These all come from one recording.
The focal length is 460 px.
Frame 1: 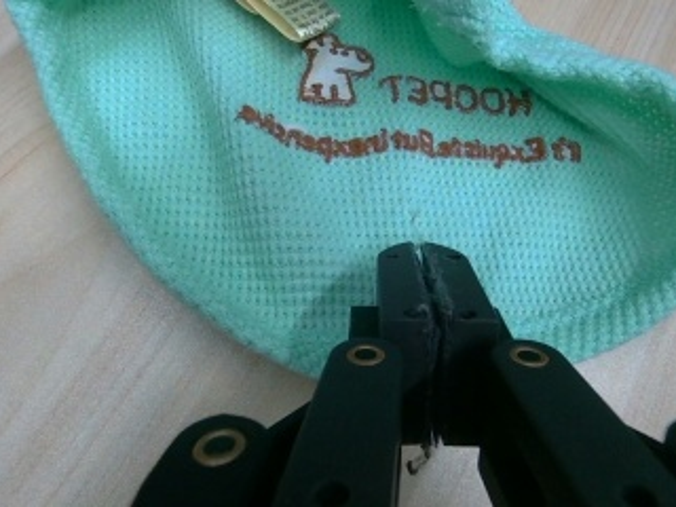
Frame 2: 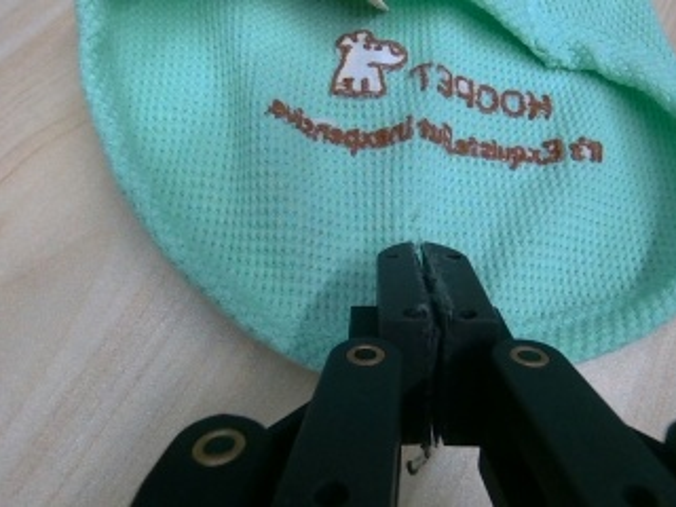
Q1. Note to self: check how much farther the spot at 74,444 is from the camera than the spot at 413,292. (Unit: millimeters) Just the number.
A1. 22

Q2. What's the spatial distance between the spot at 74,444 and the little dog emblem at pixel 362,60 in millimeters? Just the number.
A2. 120

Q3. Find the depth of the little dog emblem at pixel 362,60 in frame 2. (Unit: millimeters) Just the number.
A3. 134

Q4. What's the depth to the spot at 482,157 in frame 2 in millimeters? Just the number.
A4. 126

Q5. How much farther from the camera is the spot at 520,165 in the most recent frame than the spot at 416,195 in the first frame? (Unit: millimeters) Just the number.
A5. 21

